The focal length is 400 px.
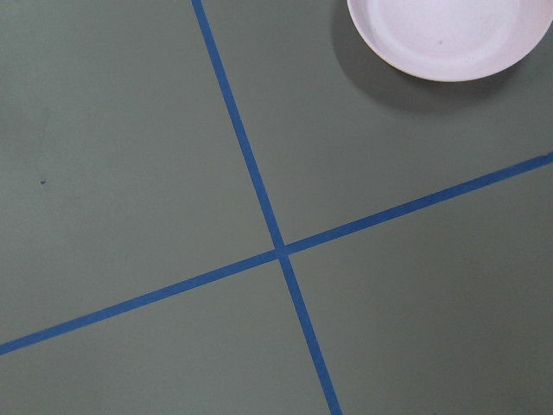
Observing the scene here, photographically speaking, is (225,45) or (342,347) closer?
(342,347)

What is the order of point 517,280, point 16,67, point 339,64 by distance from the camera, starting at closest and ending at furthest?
point 517,280 < point 339,64 < point 16,67

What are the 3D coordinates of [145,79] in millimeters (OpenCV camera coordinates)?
(-139, -138, 425)

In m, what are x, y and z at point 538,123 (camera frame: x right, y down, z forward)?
(0.253, -0.083, 0.385)

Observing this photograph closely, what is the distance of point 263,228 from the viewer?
0.40m

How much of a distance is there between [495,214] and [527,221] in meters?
0.03

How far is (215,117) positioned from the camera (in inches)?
16.30

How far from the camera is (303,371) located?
1.240 feet

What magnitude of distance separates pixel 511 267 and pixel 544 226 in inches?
1.99

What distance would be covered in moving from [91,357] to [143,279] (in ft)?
0.30

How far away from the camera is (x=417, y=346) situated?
372 millimetres

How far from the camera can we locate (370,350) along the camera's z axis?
0.38 metres

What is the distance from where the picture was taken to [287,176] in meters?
0.40

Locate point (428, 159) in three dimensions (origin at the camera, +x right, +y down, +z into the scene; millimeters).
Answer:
(147, -48, 390)

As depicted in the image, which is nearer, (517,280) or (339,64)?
(517,280)

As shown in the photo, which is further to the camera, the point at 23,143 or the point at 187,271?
the point at 23,143

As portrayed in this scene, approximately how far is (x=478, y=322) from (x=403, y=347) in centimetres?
7.2

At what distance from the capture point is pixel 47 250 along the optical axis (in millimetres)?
413

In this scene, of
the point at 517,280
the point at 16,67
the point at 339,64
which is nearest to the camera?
the point at 517,280

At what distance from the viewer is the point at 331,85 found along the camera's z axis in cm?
40.7

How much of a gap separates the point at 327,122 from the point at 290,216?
0.10 metres

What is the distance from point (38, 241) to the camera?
41.5 centimetres

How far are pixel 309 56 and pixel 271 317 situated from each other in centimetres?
26.6
